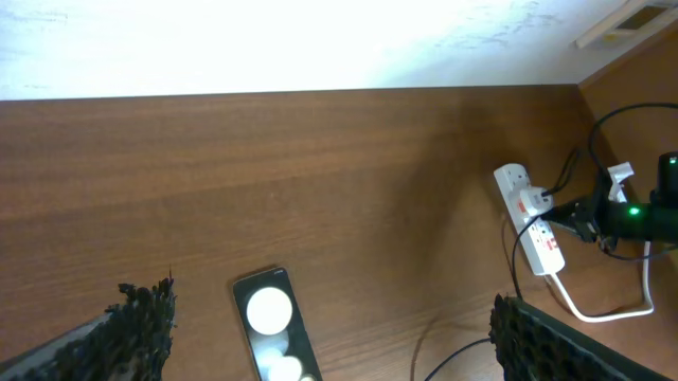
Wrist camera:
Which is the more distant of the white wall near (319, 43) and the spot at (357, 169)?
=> the spot at (357, 169)
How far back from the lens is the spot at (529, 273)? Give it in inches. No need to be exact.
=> 24 inches
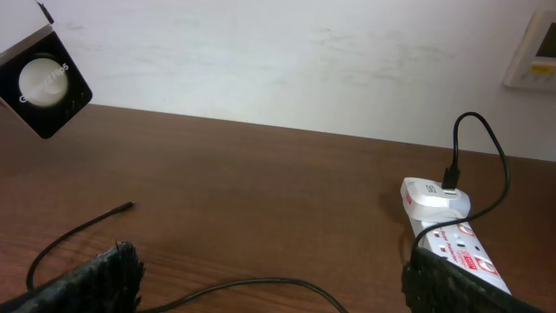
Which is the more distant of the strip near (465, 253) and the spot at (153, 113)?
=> the spot at (153, 113)
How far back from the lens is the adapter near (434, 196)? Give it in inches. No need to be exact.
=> 13 inches
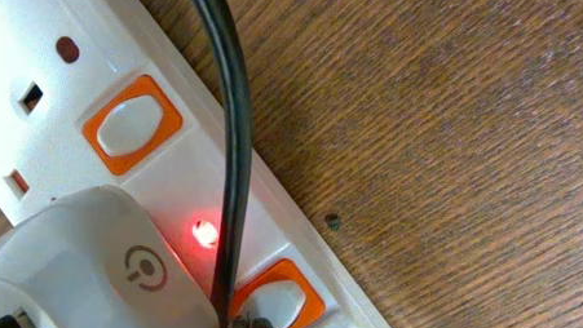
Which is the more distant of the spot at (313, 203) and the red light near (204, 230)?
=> the spot at (313, 203)
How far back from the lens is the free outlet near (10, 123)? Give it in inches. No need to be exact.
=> 4 inches
